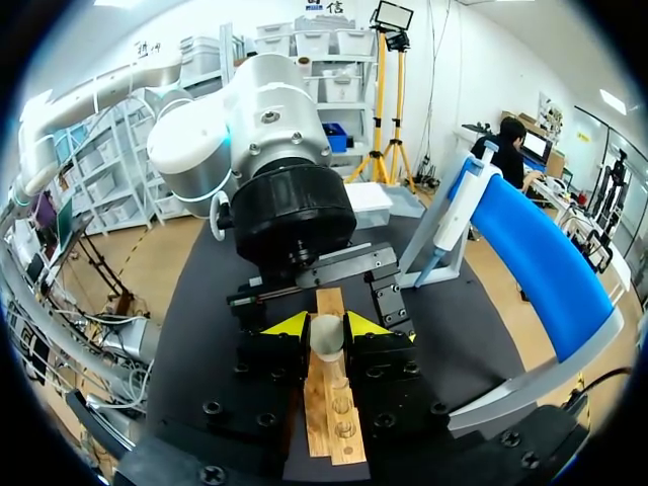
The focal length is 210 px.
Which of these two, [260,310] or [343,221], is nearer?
[343,221]

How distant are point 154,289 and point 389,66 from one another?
300.3 centimetres

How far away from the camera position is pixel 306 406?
22.5 cm

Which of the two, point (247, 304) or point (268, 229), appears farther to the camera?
point (247, 304)

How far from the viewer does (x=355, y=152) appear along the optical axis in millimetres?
1754

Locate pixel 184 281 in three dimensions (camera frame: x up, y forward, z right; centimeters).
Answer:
(-10.6, 41.1, -33.6)

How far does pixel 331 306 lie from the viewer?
10.94 inches

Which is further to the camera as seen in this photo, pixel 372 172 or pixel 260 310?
pixel 372 172

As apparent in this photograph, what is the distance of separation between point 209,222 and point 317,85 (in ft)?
4.295

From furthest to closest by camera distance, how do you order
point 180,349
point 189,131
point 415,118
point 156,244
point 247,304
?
point 415,118 > point 156,244 > point 180,349 > point 189,131 > point 247,304

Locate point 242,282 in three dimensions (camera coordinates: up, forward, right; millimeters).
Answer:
(-97, 416, -180)

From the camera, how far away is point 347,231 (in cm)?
11.5

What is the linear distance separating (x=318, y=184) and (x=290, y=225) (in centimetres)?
2.4

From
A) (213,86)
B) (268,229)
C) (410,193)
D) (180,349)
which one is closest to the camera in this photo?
(268,229)

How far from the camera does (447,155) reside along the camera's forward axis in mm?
2338

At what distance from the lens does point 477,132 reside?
1507 mm

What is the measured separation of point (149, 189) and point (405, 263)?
248.2 centimetres

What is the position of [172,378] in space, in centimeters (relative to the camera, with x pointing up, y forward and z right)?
(-25.1, 23.8, -27.6)

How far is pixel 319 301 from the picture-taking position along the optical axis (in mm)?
286

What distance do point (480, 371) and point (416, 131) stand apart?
8.179 ft

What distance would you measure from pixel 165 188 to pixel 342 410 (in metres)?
2.773

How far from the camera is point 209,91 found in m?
1.529

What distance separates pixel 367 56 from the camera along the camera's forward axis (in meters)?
1.206
